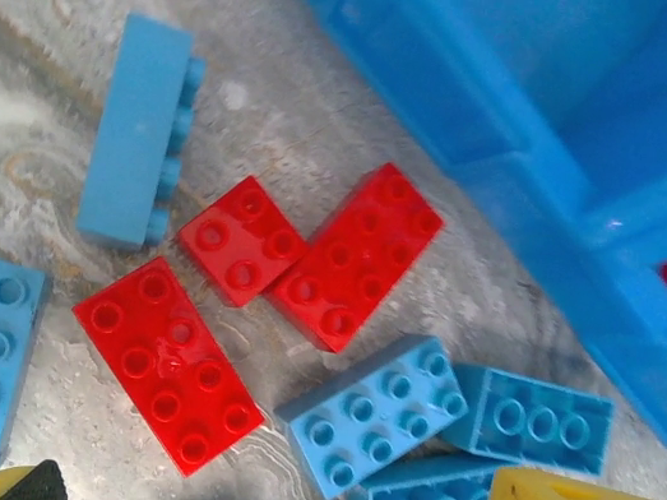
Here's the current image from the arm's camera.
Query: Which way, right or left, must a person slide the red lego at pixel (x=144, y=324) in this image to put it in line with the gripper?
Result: right
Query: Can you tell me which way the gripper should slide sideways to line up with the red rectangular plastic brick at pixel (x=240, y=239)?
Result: left
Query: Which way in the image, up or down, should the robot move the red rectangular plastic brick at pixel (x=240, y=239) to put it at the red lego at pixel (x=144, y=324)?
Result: down
